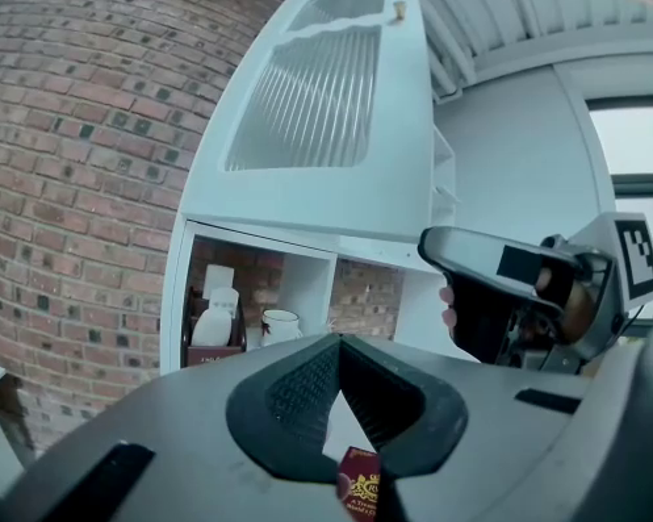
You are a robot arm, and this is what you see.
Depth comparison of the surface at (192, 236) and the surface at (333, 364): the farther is the surface at (192, 236).
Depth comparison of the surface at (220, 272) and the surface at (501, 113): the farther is the surface at (501, 113).
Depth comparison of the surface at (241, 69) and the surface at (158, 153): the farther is the surface at (158, 153).
